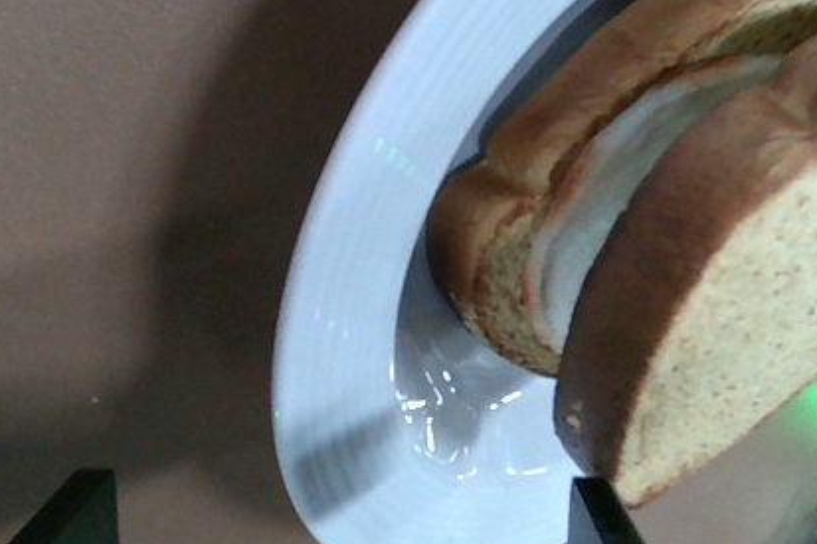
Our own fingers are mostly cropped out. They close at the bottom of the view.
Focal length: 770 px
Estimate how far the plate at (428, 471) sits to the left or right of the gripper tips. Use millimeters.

right: 19 millimeters

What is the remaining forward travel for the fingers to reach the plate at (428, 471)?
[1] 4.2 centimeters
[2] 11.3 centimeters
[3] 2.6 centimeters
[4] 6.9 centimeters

[3] 2.6 centimeters

